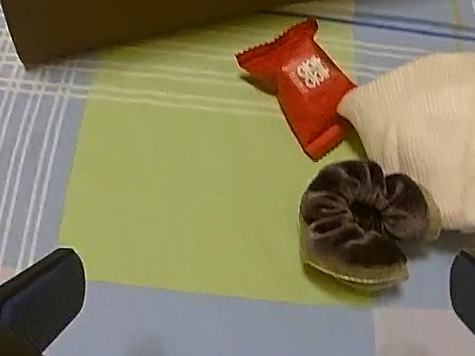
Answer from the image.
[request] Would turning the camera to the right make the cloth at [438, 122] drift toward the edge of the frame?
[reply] no
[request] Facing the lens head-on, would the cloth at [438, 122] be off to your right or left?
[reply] left
